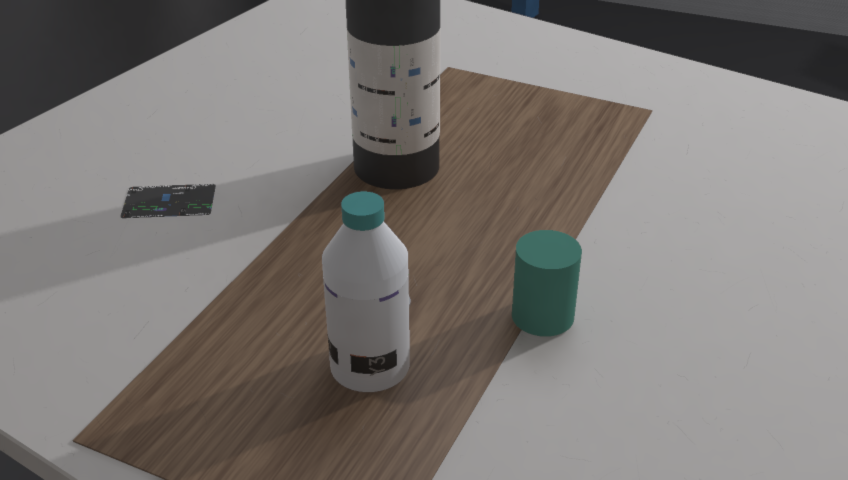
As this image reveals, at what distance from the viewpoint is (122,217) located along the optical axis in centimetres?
96.6

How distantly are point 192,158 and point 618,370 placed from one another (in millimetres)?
508

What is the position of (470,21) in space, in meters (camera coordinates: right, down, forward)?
(0.061, -0.288, 1.329)

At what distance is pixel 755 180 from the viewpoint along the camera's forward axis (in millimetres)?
1018

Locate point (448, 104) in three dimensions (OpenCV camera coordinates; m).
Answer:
(0.028, -0.153, 1.143)

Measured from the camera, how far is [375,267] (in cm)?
71.2

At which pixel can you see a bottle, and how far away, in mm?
(366,298), 720 mm

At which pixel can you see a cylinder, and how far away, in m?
[546,282], 0.793 m

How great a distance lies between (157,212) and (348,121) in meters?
0.248

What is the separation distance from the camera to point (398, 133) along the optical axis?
0.964 metres

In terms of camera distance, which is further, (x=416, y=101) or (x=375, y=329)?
(x=416, y=101)

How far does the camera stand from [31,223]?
960mm

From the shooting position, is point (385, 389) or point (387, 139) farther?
point (387, 139)

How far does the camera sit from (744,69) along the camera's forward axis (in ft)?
10.134

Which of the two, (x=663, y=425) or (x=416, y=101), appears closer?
(x=663, y=425)

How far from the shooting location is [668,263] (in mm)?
908

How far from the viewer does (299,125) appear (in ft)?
3.639

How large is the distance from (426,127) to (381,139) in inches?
1.78

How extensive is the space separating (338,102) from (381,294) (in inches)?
18.79
